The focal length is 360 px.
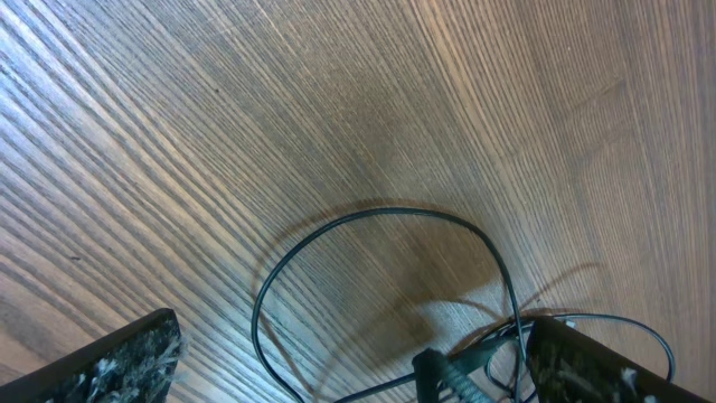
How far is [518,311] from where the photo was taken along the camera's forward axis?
279mm

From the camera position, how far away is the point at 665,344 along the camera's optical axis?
368 mm

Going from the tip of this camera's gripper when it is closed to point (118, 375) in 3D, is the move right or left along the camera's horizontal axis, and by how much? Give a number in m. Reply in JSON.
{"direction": "left", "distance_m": 0.047}

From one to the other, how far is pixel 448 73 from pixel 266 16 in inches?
3.58

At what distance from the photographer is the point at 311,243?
0.672 ft

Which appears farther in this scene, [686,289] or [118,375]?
[686,289]

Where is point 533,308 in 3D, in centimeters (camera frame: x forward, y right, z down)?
(28.5, 13.7, 8.4)

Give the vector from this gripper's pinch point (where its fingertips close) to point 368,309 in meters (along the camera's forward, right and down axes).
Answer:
(0.143, 0.007, 0.037)

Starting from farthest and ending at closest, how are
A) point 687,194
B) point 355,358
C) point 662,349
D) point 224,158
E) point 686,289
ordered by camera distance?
point 662,349 → point 686,289 → point 687,194 → point 355,358 → point 224,158

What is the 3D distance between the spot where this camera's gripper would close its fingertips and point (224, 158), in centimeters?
11.4

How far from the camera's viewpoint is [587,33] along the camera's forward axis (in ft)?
0.64

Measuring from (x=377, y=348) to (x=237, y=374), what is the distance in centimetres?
9.5

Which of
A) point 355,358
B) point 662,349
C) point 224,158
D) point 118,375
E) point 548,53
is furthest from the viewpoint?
point 662,349

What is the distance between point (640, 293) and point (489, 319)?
15.5cm

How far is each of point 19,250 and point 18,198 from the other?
0.087 ft

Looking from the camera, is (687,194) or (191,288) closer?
(191,288)

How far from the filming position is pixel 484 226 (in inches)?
9.23

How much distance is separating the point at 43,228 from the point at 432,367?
20.7 cm

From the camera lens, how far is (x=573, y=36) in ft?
0.64

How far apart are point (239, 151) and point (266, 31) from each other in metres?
0.06

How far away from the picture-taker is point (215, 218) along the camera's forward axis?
0.18 m

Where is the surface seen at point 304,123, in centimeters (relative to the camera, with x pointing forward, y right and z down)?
(17.6, -2.6, -3.8)

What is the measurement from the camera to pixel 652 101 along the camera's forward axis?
0.23 meters

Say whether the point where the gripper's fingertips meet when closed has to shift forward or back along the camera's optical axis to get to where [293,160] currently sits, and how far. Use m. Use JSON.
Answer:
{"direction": "forward", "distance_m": 0.086}

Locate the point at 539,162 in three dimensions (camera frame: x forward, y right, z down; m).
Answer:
(0.225, 0.112, -0.025)

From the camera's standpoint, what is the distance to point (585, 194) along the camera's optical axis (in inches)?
9.71

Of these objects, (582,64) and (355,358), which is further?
(355,358)
